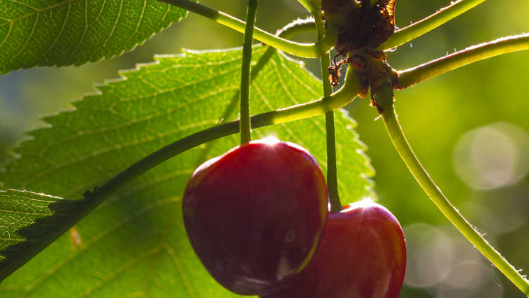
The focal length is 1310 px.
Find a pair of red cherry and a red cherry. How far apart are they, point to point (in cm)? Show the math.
Pair of red cherry: at (295, 242), depth ~ 19.6 cm
Red cherry: at (256, 214), depth ~ 19.4 cm
Offset in the image plane ~ 0.7 cm
Depth offset = 19.6 - 19.4 = 0.2 cm
Total distance = sqrt(offset in the image plane**2 + depth offset**2) = sqrt(0.7**2 + 0.2**2) = 0.7 cm
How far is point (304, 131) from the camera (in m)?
0.26
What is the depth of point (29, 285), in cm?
25.1
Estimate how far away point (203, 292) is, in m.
0.26
